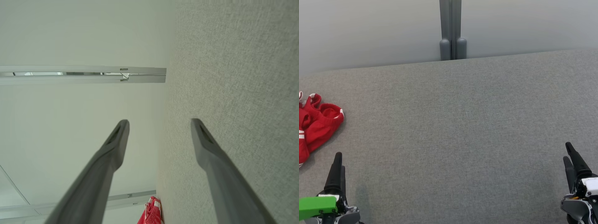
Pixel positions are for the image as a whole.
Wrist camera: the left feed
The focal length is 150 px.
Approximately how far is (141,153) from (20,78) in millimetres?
761

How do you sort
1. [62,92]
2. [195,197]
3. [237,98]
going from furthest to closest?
[62,92]
[195,197]
[237,98]

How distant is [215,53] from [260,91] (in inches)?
3.08

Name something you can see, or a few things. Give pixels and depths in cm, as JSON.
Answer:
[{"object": "garment", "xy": [151, 213], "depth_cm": 50.3}]

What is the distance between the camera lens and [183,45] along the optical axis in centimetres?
27.6

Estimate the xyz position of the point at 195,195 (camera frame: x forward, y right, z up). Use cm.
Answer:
(25.1, 7.6, -13.9)

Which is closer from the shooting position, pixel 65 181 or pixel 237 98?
pixel 237 98

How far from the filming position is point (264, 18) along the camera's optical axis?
4.65 inches

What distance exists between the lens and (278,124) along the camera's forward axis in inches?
4.50

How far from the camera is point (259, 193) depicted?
0.443ft

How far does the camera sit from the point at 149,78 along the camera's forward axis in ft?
2.486

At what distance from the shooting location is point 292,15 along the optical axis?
0.321 feet

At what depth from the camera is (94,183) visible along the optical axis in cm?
6.5

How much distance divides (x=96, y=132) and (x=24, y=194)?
2.649 ft

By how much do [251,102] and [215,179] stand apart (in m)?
0.099

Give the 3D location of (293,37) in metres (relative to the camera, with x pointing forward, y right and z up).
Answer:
(0.099, 0.099, 0.052)

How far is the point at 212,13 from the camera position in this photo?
0.184m

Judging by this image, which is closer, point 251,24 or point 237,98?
point 251,24
